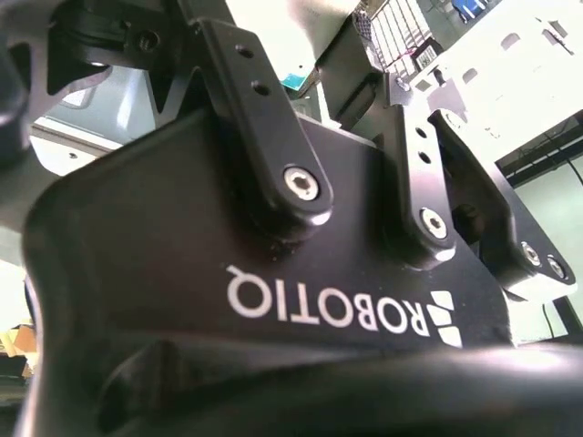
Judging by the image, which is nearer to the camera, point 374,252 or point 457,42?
point 374,252

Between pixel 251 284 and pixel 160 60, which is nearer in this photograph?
pixel 251 284

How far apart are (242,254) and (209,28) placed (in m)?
0.06

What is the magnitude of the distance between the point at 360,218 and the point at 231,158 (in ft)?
0.11

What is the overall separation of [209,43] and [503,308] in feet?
0.33

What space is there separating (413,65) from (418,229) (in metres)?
0.20

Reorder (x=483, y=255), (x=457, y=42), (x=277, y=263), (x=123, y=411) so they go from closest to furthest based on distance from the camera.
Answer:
(x=123, y=411) < (x=277, y=263) < (x=483, y=255) < (x=457, y=42)

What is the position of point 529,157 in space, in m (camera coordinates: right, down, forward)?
(1.207, -0.297, 1.791)

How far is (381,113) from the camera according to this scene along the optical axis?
0.12 metres

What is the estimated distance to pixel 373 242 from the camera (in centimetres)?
8.5

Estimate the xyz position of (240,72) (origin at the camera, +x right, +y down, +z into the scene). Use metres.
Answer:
(-0.012, -0.035, 0.086)

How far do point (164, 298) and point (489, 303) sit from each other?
8.0 cm

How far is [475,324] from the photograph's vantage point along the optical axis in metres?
0.09

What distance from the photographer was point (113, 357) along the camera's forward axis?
50 mm

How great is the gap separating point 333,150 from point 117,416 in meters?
0.07

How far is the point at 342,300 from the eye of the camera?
73 millimetres

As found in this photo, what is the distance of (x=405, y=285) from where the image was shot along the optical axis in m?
0.08

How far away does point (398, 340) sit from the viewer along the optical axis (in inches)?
2.90

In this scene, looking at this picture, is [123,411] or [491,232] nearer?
[123,411]

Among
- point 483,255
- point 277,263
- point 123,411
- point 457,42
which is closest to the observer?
point 123,411

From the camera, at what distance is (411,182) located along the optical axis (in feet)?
0.30

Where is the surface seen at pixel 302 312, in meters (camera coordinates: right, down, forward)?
(0.003, 0.018, 0.068)

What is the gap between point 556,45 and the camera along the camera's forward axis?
0.31m
